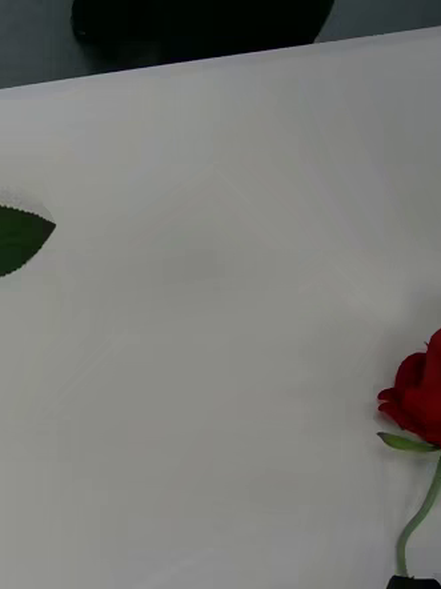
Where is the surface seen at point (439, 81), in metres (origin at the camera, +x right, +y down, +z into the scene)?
(0.154, -0.150, 0.390)

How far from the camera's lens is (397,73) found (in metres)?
0.385

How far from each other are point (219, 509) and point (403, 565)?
114mm

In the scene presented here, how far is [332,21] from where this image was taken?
53.62 inches

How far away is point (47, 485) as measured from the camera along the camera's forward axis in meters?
0.273

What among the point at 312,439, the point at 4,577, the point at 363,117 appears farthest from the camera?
the point at 363,117

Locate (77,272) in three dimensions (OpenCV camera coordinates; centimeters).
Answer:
(-8.4, -1.3, 30.7)

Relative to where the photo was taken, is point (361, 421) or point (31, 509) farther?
point (361, 421)

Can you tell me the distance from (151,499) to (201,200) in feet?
0.597

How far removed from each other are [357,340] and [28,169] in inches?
8.96

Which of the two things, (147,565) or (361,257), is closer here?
(147,565)

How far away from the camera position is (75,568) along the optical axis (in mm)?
264

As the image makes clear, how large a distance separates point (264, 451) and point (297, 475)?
2.4 centimetres

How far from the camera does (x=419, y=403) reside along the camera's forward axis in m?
0.282

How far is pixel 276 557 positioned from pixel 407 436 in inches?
4.23

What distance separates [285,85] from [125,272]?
0.559 feet

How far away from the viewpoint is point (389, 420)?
12.57 inches

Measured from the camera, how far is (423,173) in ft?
1.207

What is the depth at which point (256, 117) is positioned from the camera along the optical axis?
1.166 feet

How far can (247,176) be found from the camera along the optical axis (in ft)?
1.126

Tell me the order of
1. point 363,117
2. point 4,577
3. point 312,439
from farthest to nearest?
point 363,117 → point 312,439 → point 4,577

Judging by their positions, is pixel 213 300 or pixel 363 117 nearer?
pixel 213 300

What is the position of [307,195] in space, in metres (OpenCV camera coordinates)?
(0.056, -0.064, 0.348)
